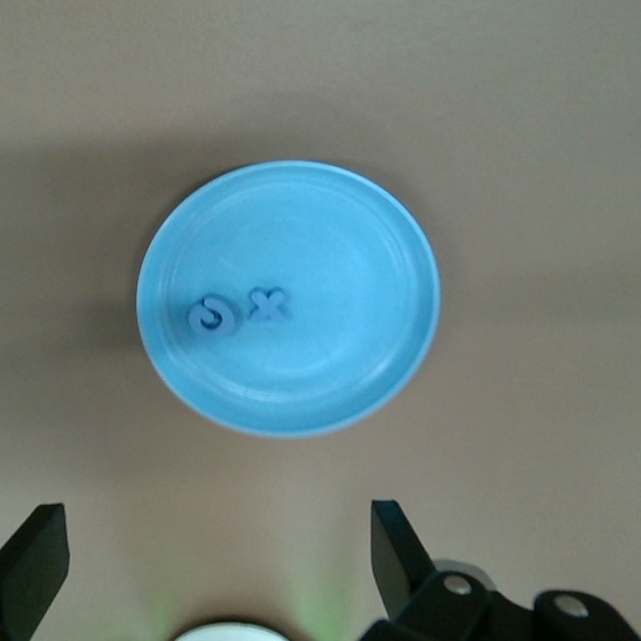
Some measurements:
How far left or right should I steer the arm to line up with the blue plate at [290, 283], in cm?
right: 3.8 centimeters
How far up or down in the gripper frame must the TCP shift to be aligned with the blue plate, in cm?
up: 6.4 centimeters
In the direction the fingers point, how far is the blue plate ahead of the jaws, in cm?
19.4 centimeters
